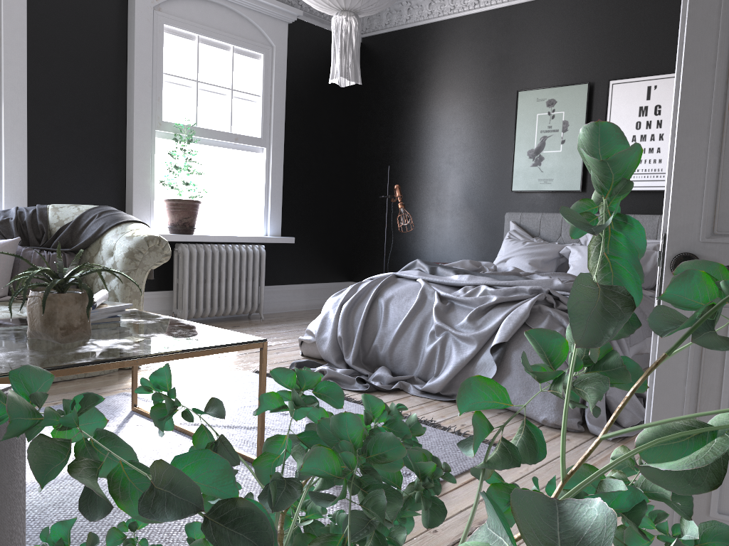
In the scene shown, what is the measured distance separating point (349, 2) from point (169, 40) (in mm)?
3369

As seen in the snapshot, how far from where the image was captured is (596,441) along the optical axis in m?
0.26

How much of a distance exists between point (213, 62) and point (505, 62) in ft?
10.2

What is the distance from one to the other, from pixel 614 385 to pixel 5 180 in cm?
565

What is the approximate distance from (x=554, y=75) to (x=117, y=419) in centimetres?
541

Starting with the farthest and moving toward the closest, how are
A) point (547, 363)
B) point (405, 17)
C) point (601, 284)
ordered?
point (405, 17) → point (547, 363) → point (601, 284)

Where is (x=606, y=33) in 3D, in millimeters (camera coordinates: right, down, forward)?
(2357, -2467, 6157)

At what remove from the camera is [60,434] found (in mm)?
327

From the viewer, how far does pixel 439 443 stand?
3.14m

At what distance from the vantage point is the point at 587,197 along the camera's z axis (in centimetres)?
634

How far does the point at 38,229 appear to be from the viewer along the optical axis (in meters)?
4.69

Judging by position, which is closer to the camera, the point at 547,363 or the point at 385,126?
the point at 547,363

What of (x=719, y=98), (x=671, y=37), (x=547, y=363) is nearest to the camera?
(x=547, y=363)

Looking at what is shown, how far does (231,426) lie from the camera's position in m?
3.23

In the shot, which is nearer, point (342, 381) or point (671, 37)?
point (342, 381)

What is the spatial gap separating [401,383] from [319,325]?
0.91 metres

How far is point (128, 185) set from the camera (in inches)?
235

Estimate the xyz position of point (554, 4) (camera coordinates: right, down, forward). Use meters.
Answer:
(1.95, -2.89, 6.49)

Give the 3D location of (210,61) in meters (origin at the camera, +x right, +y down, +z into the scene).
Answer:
(-1.58, -2.30, 6.46)

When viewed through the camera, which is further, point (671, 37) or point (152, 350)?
point (671, 37)

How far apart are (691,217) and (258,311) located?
5583mm

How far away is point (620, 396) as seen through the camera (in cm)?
369

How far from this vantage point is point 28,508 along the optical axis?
2245 millimetres
